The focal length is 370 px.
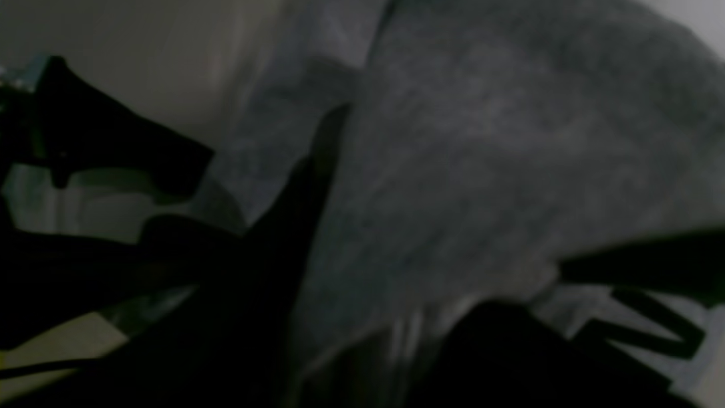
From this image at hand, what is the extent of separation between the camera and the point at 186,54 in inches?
8.72

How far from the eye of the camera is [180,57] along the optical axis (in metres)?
0.222

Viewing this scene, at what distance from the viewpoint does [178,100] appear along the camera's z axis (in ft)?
0.727

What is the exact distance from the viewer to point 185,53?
0.727 ft

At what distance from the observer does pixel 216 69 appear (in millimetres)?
219

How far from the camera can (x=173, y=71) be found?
22.2 centimetres

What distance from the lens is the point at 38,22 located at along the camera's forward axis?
23.3 centimetres

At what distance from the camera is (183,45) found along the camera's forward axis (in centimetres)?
22.2
